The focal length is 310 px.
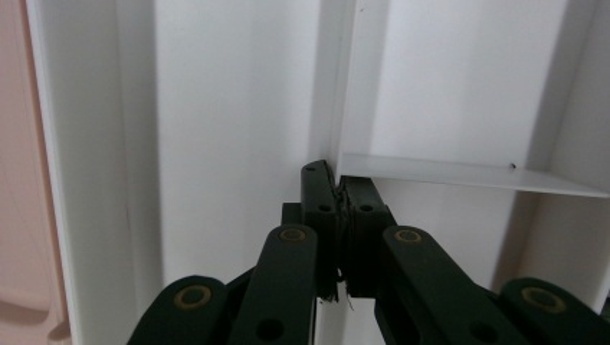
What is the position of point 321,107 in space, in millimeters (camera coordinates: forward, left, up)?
(137, -7, 29)

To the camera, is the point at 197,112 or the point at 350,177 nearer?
the point at 350,177

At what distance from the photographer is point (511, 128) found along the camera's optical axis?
5.58 inches

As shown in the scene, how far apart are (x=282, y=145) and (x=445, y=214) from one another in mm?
91

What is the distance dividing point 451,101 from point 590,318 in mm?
103

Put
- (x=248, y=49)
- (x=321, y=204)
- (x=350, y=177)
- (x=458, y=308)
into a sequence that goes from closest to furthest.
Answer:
(x=458, y=308) → (x=321, y=204) → (x=350, y=177) → (x=248, y=49)

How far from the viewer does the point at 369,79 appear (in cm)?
13.3

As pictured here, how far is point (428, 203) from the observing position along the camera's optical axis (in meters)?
0.159

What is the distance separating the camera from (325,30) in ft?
0.405

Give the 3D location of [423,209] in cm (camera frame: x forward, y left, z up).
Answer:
(16.0, -6.1, -1.9)

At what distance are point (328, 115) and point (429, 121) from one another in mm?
46

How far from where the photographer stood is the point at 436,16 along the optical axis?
0.121 metres

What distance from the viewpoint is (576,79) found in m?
0.133

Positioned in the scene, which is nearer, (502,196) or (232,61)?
(232,61)

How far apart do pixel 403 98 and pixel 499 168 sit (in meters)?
0.056

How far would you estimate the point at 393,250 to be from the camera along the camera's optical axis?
0.067 meters

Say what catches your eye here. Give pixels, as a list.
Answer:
- cross wall (461, 174)

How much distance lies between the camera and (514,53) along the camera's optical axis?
0.419 ft
